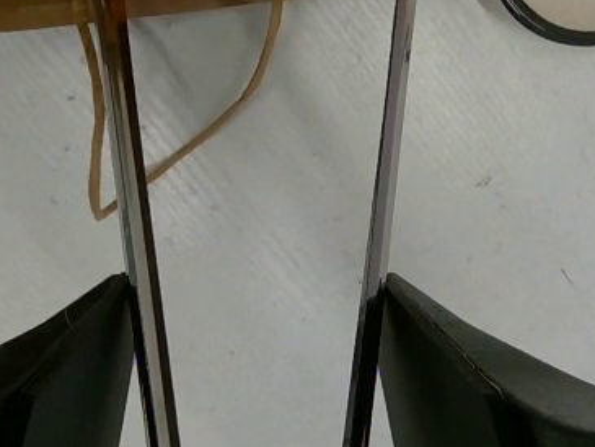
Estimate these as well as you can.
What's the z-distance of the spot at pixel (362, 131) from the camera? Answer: approximately 26.2 centimeters
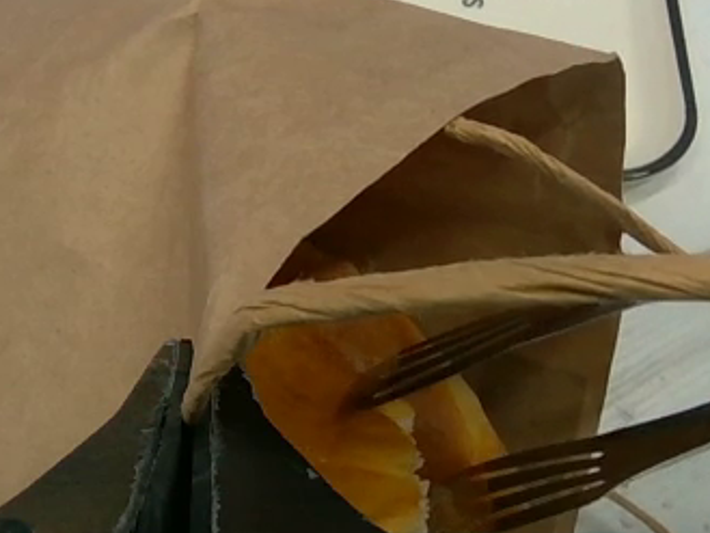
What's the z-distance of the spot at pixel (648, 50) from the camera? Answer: approximately 45.5 centimeters
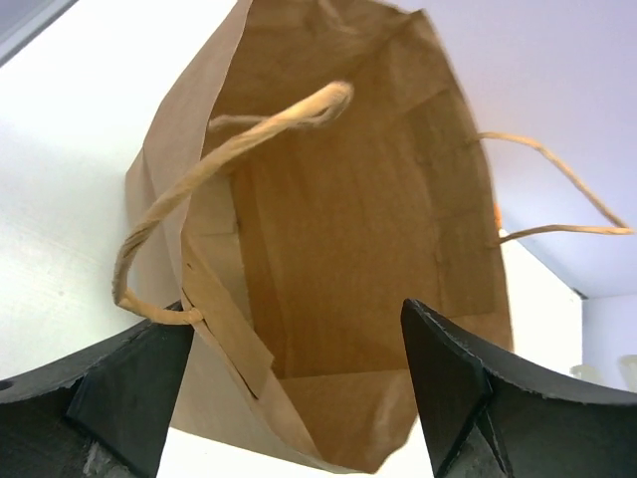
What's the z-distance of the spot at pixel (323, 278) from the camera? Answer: approximately 37.0 centimeters
